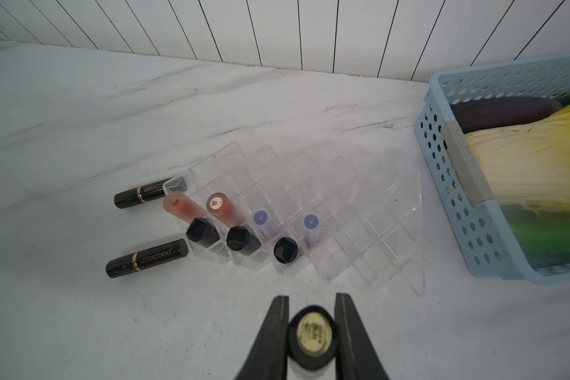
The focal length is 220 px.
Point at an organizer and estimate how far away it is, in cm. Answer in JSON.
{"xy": [373, 245], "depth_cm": 26.3}
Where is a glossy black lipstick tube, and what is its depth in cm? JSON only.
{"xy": [139, 260], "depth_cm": 24.7}
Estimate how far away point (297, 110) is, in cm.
35.5
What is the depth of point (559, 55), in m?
0.26
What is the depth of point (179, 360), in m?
0.22
